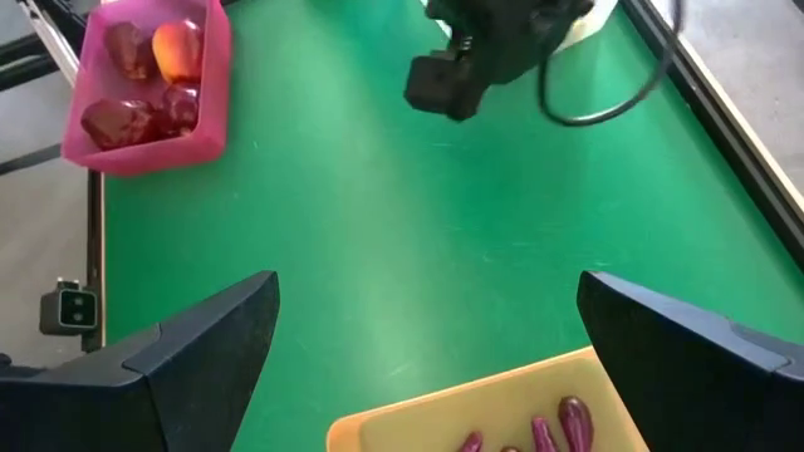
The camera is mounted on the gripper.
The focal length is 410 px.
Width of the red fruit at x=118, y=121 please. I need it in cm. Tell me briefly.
Just about 6.0 cm.

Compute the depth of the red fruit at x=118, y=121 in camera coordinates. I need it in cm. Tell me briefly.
I'd estimate 51.1 cm.

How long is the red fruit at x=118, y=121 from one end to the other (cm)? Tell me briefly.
Roughly 8.5 cm at its longest.

